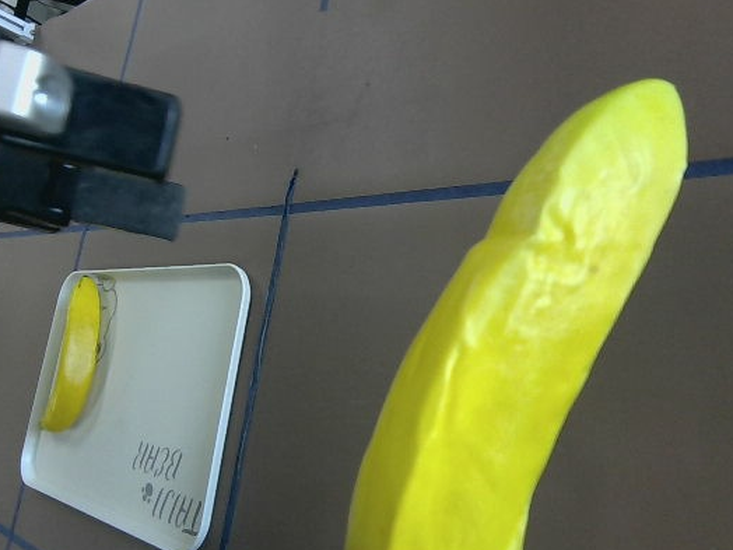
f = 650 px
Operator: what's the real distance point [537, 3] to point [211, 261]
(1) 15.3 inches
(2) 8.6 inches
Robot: 1
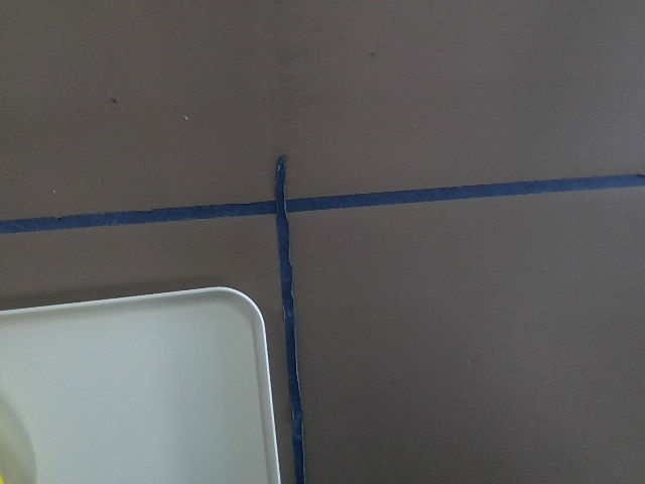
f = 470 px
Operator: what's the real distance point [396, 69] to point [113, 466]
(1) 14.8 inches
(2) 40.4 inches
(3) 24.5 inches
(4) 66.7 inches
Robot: 1
